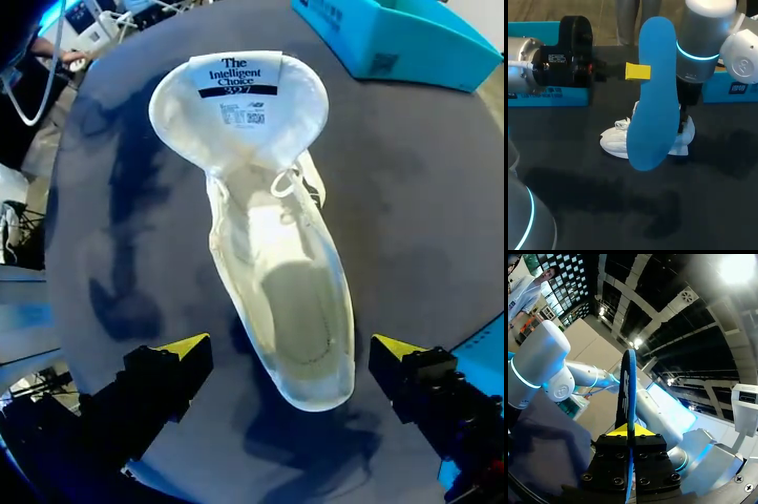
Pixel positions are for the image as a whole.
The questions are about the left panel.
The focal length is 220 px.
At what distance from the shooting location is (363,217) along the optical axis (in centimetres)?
21.3

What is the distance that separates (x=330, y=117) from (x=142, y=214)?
0.883 feet

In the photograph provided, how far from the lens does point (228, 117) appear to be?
0.103m

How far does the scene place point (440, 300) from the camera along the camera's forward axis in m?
0.186

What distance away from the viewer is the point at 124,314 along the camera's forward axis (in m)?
0.256

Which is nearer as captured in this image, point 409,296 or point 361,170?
point 409,296

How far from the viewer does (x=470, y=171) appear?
7.29 inches

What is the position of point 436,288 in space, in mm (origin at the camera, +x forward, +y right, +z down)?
(188, 213, 42)

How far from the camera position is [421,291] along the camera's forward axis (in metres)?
0.193

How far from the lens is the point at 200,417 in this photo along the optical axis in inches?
8.90

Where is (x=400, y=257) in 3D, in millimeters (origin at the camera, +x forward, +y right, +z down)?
(201, 160, 6)

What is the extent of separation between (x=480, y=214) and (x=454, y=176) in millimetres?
68

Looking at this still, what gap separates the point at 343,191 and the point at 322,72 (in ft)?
0.685

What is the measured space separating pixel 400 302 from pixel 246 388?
7.91 inches

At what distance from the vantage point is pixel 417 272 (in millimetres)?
196

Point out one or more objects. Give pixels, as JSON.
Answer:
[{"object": "white shoe", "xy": [278, 282]}]
